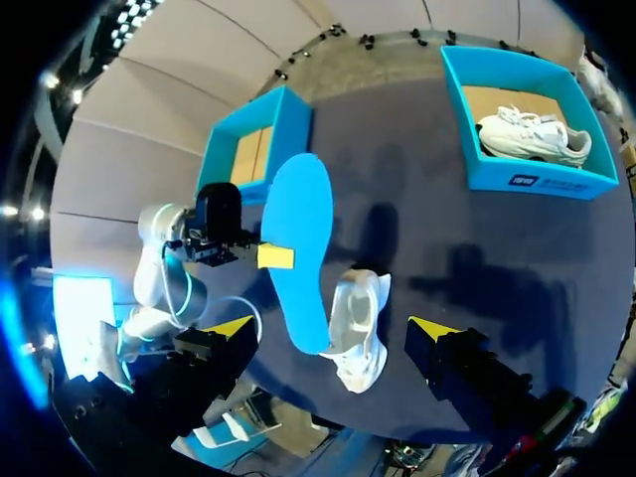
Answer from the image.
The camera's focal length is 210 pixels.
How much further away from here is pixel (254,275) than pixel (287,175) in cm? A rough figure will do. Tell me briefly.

Estimated 39 cm.

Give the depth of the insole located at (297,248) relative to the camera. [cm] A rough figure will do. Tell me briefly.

Roughly 23 cm.

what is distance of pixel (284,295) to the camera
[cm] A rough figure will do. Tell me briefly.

25 cm or so.

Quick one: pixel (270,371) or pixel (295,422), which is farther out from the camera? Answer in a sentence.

Pixel (295,422) is the more distant one.

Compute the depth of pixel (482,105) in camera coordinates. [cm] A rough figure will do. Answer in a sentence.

It's about 32 cm away.

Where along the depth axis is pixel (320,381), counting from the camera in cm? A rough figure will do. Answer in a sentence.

I'd estimate 48 cm.

